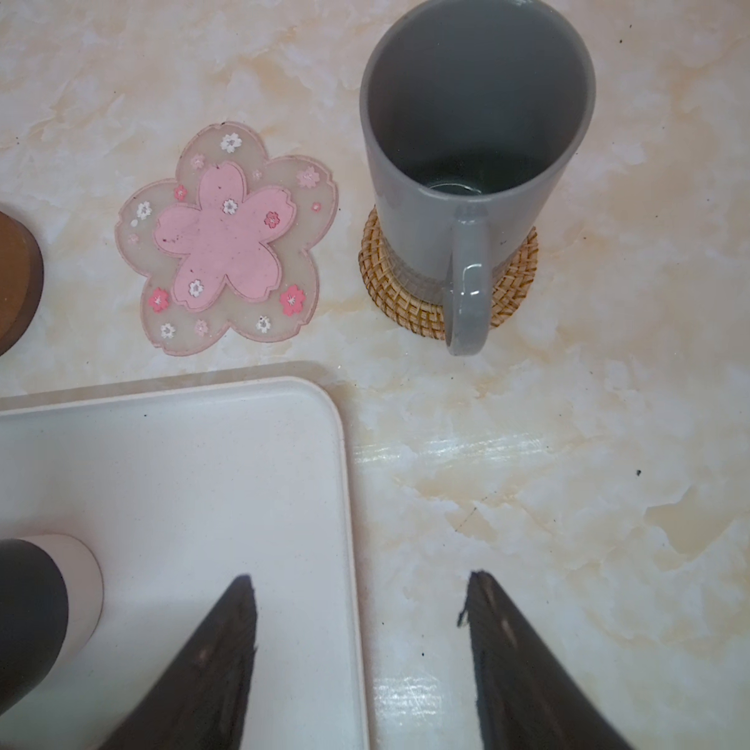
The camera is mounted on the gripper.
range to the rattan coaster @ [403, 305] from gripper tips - 18.4cm
